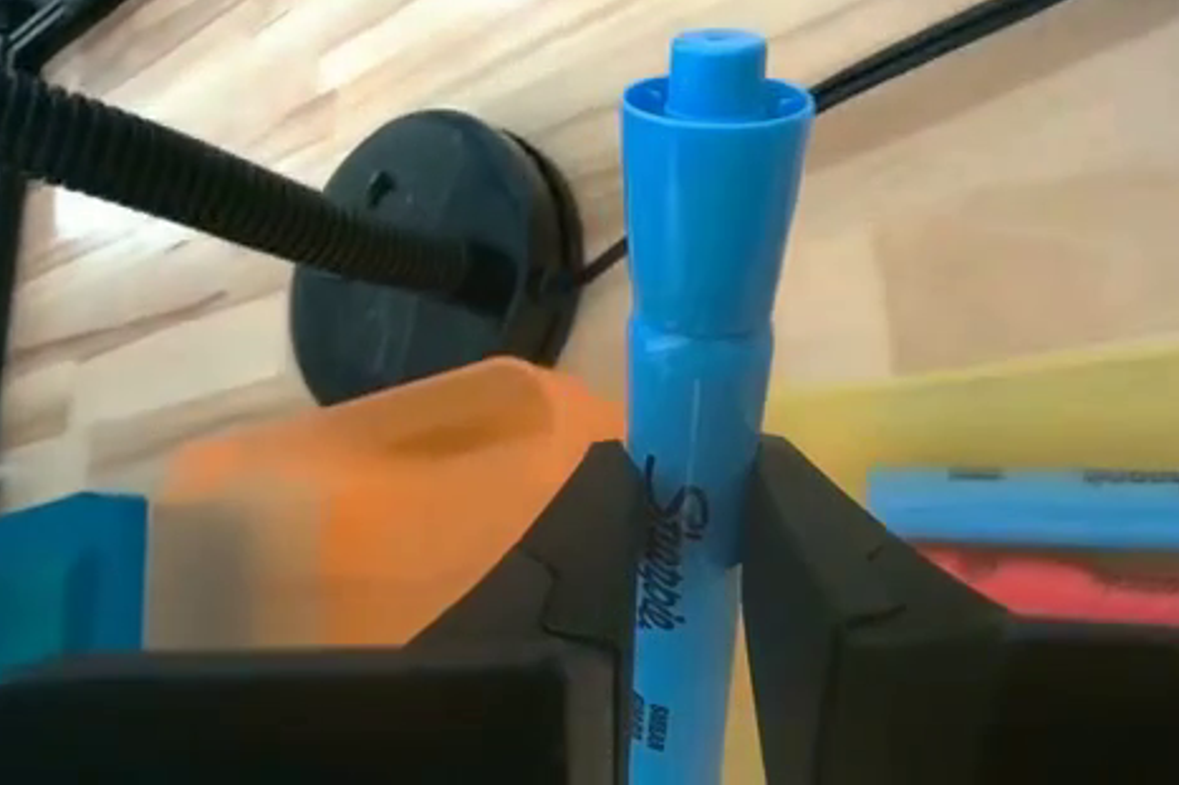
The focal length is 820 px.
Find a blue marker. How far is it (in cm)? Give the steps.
Position in the image: (1089, 508)
Endpoints: (1139, 548), (1141, 469)
Apparent size = √((1141 - 1139)² + (548 - 469)²) = 79 px
Real size ≈ 1.8 cm
Distance = focal length · real size / apparent size = 820 · 1.8 / 79 = 18.7 cm
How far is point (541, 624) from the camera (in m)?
0.060
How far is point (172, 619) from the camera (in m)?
0.292
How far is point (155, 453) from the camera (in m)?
0.429
